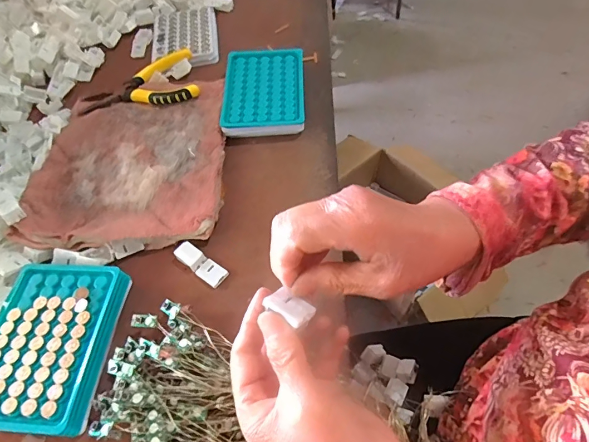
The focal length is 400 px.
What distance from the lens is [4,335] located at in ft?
1.090

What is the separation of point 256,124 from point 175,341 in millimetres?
252

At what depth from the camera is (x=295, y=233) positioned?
216 millimetres

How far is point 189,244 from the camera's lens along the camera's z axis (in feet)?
1.260

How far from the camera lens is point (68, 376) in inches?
12.25

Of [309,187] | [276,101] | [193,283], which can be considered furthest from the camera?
[276,101]

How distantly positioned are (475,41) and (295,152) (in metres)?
1.577

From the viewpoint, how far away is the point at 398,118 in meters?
1.454

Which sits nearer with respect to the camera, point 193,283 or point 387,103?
point 193,283

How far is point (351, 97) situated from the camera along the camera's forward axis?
1454mm

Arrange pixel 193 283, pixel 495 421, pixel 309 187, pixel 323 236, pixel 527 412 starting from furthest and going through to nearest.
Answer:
pixel 309 187
pixel 193 283
pixel 495 421
pixel 527 412
pixel 323 236

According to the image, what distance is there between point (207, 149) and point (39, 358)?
254 mm

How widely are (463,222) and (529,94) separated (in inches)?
60.27

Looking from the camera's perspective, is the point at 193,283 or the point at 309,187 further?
the point at 309,187

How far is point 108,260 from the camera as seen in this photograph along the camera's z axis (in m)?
0.392

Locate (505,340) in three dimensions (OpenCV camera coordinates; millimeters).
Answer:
(218, 123, 414)

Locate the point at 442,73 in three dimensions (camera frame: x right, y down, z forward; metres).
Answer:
(0.568, -0.563, 1.533)

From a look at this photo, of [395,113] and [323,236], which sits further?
[395,113]

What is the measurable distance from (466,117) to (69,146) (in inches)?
52.61

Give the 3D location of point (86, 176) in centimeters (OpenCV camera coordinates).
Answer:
(-23.3, -5.0, 44.7)

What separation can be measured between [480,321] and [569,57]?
1.542 metres

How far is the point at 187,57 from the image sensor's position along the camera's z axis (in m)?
0.536

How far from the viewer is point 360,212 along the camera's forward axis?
0.221 meters
